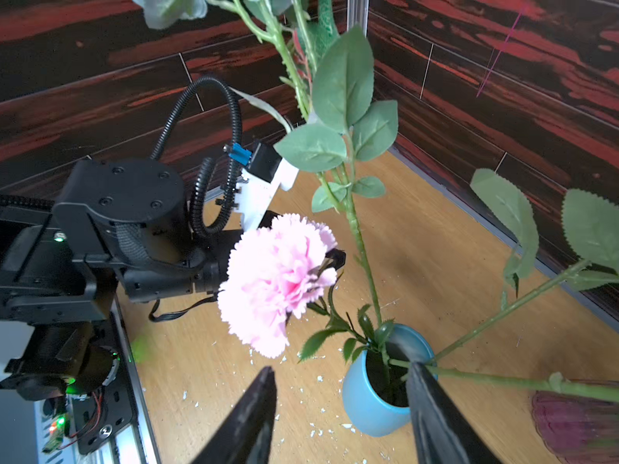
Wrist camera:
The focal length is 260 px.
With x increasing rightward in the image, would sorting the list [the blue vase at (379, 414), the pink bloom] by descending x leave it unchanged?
Yes
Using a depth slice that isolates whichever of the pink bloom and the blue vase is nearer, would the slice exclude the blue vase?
Yes
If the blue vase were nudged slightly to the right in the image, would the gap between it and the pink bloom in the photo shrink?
No
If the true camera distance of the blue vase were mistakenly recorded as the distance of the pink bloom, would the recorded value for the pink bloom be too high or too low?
Too high
